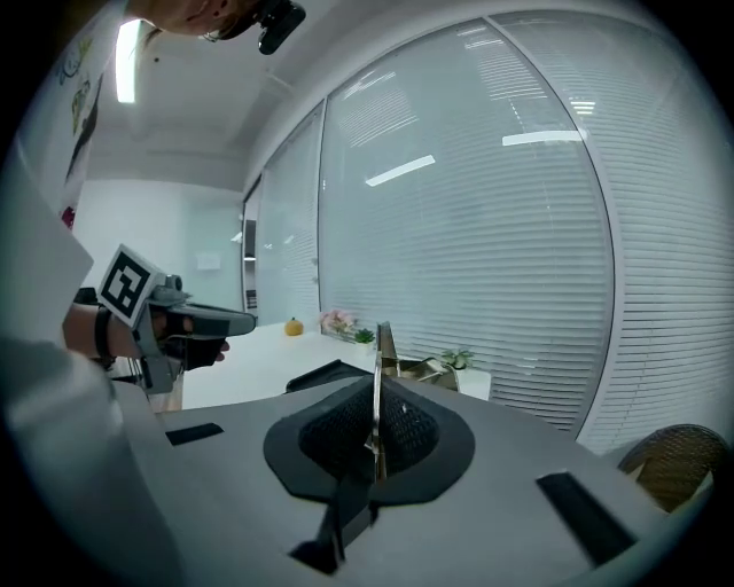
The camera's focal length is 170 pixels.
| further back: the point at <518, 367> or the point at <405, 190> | the point at <405, 190> |
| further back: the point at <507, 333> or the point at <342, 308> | the point at <342, 308> |
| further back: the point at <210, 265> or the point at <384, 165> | the point at <210, 265> |
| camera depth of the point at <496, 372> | 15.2 inches |
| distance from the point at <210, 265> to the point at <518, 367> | 110.3 inches |
